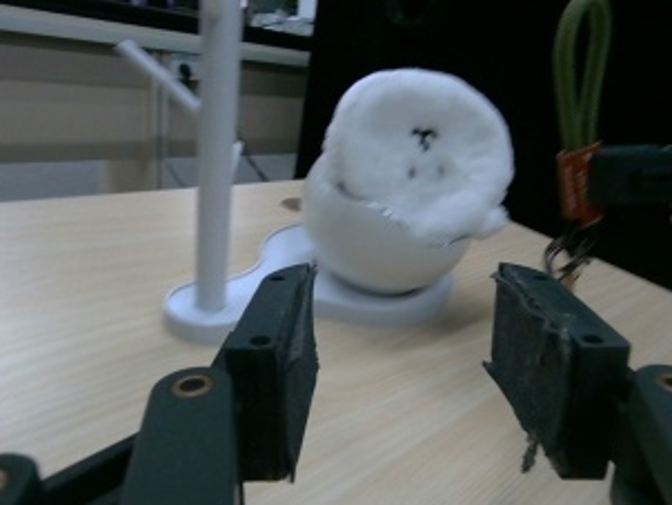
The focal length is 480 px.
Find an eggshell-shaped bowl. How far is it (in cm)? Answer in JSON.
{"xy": [368, 252], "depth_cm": 33.3}
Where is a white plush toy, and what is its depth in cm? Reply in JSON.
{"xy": [417, 156], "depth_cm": 34.8}
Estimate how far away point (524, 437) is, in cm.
28.1
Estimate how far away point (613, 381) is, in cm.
7.1
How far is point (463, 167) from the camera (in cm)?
36.5
